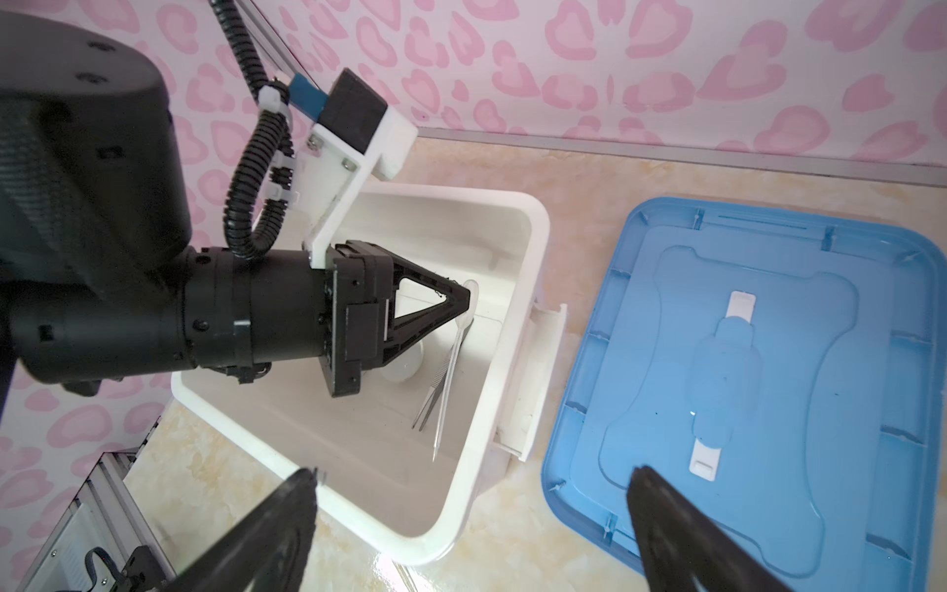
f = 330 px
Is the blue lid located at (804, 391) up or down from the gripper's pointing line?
down
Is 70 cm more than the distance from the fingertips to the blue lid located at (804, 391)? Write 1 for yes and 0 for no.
1
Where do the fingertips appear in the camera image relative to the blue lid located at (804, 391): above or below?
below
